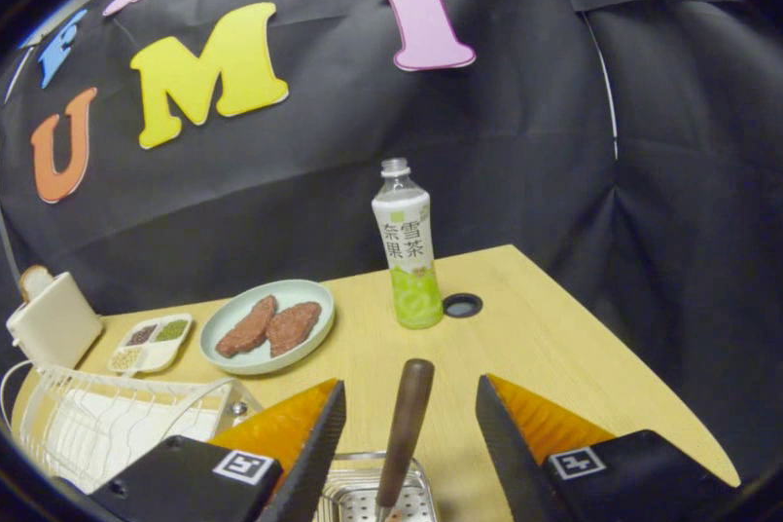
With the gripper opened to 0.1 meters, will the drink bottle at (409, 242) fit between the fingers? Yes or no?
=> Yes
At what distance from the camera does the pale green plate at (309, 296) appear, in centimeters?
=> 47.0 centimeters
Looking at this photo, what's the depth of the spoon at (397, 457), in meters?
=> 0.108 meters
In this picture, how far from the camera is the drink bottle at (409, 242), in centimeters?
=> 31.5 centimeters
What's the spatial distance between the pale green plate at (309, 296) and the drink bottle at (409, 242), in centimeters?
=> 23.7 centimeters
